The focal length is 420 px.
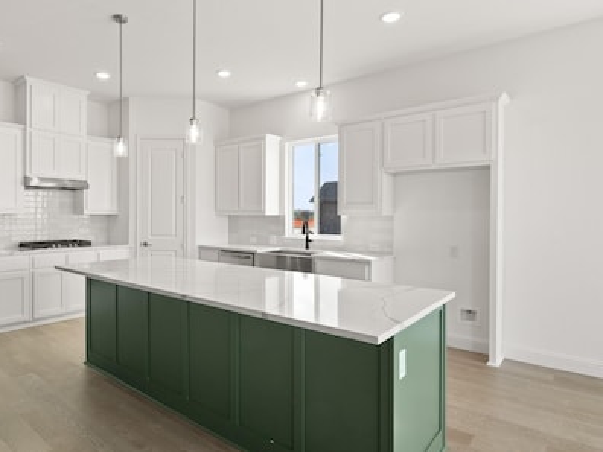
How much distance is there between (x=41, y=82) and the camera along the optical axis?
445 centimetres

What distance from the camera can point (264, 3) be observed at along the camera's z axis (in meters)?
3.04

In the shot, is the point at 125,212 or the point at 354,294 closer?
the point at 354,294

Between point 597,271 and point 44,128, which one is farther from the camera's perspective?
point 44,128

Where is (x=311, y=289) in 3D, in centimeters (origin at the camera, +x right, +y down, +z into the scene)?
(4, 35, 237)

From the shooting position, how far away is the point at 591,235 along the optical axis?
148 inches

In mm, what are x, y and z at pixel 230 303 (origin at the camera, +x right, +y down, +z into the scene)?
(-346, 365, 1945)

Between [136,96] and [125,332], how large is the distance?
349 centimetres

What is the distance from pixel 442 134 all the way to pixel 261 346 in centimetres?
277

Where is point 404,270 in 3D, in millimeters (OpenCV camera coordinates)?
(1029, 456, 4600)

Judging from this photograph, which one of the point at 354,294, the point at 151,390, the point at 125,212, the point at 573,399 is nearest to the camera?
the point at 354,294

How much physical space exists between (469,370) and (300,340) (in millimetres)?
2291

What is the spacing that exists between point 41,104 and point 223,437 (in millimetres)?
4300

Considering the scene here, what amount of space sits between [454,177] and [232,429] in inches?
124

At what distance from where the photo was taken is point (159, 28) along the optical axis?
3326 mm

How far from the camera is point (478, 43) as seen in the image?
402 centimetres

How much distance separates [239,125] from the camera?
597 cm

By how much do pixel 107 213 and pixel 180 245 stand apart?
1.08m

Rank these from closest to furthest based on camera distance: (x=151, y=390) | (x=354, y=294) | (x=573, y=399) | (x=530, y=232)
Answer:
1. (x=354, y=294)
2. (x=151, y=390)
3. (x=573, y=399)
4. (x=530, y=232)

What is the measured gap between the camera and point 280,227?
5.54 meters

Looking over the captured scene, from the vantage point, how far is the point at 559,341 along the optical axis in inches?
153

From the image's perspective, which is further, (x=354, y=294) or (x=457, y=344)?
(x=457, y=344)

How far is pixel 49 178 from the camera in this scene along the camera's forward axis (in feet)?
15.0
